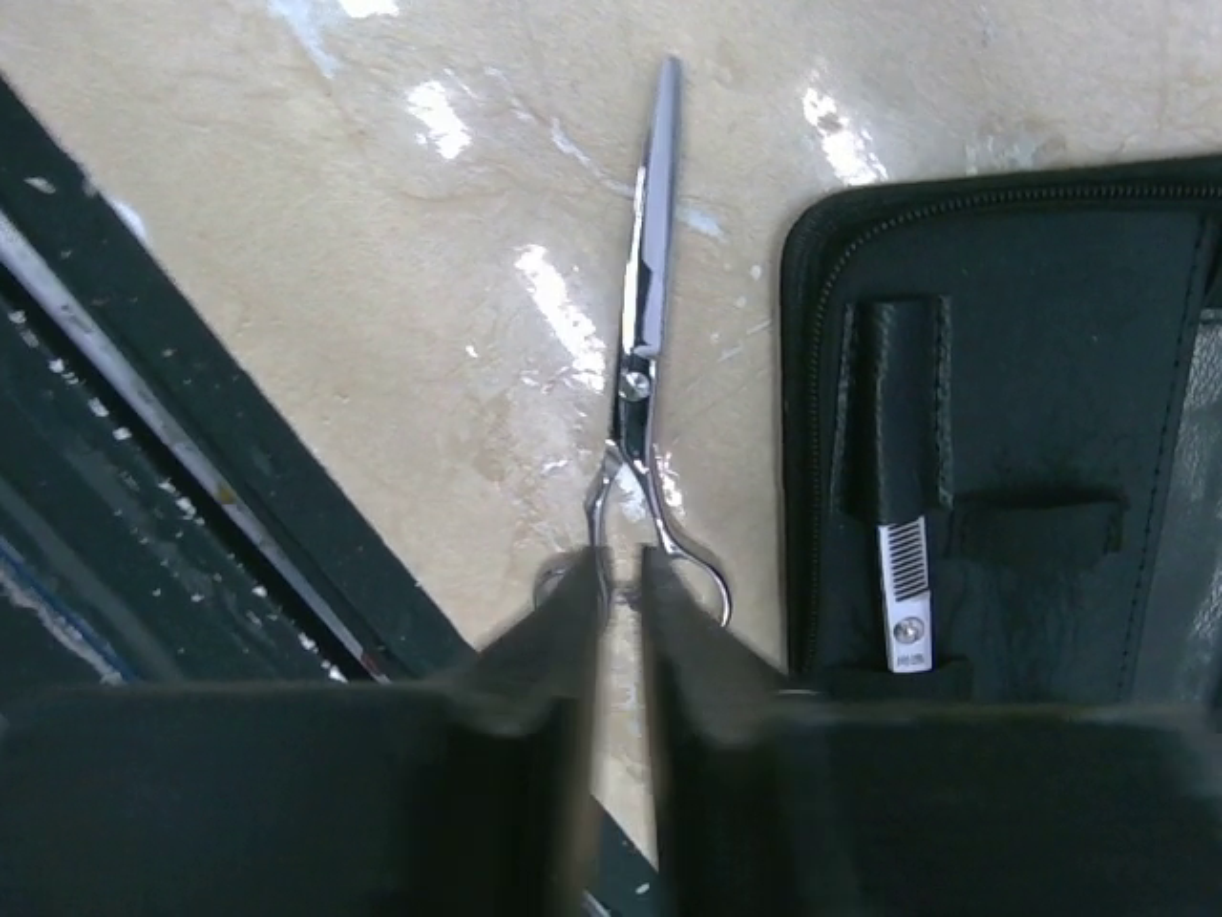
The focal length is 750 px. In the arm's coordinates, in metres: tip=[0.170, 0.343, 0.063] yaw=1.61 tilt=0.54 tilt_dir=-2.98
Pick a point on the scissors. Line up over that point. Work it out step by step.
Scissors: pixel (631, 449)
Going straight down, the gripper lands at: (637, 471)
Offset right in the image ~ -0.001 m
Offset up in the image ~ 0.006 m
Image right, in the arm's axes = (cos(yaw), sin(yaw)) = (cos(1.61), sin(1.61)) = (-0.039, 0.999)
Image up, in the arm's axes = (-sin(yaw), cos(yaw)) = (-0.999, -0.039)
Move = offset right * image right + offset up * image up = -0.001 * (-0.039, 0.999) + 0.006 * (-0.999, -0.039) = (-0.006, -0.001) m
Target = tip + move = (0.170, 0.343) + (-0.006, -0.001) = (0.164, 0.342) m
Length of the move = sqrt((-0.006)**2 + (-0.001)**2) = 0.006 m
Lined up to begin with (within 0.02 m)? 0.006 < 0.02, so yes
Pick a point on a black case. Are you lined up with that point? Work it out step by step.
Black case: pixel (1066, 287)
Going straight down, the gripper lands at: (637, 471)
Offset right in the image ~ 0.095 m
Offset up in the image ~ 0.050 m
Image right, in the arm's axes = (cos(yaw), sin(yaw)) = (cos(1.61), sin(1.61)) = (-0.039, 0.999)
Image up, in the arm's axes = (-sin(yaw), cos(yaw)) = (-0.999, -0.039)
Move = offset right * image right + offset up * image up = 0.095 * (-0.039, 0.999) + 0.050 * (-0.999, -0.039) = (-0.054, 0.093) m
Target = tip + move = (0.170, 0.343) + (-0.054, 0.093) = (0.116, 0.436) m
Length of the move = sqrt((-0.054)**2 + 0.093**2) = 0.108 m
Lined up (within 0.02 m)? 0.108 >= 0.02, so no
